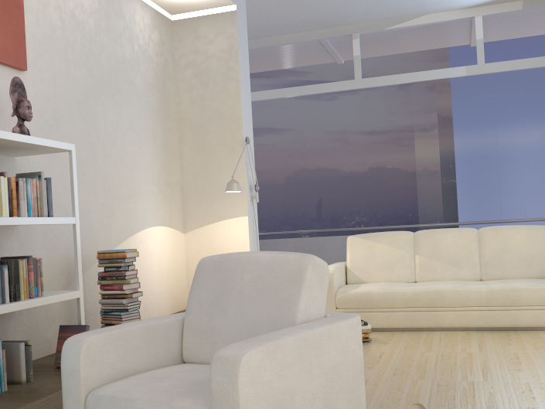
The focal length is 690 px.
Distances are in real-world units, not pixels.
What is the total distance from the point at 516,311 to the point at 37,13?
4381mm

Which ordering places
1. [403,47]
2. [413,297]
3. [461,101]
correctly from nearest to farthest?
[413,297], [461,101], [403,47]

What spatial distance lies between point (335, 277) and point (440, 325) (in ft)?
3.20

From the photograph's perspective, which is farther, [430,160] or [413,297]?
[430,160]

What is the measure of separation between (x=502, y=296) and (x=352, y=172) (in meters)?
9.28

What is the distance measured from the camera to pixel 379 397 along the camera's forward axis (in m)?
3.75

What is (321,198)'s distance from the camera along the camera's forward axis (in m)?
14.6

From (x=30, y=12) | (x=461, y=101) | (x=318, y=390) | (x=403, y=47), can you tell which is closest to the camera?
(x=318, y=390)

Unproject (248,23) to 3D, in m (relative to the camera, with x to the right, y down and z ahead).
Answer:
(-0.31, -2.31, 8.85)

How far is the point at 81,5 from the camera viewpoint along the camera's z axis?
213 inches

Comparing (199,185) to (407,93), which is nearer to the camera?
(199,185)

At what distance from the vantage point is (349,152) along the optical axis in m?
14.9

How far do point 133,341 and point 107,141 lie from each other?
314 centimetres

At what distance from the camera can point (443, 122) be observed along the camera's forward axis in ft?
29.5

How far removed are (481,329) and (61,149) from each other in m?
3.73

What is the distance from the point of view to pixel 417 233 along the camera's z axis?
6638 mm

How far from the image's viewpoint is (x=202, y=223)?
23.2 ft

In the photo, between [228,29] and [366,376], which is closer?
[366,376]

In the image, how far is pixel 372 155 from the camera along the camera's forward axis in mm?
15159

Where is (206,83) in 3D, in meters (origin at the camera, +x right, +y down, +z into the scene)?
(-0.68, -1.24, 7.08)

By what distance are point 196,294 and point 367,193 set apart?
1224 centimetres

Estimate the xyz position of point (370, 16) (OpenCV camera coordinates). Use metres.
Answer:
(1.25, -2.40, 8.94)

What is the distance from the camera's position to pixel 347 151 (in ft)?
48.9
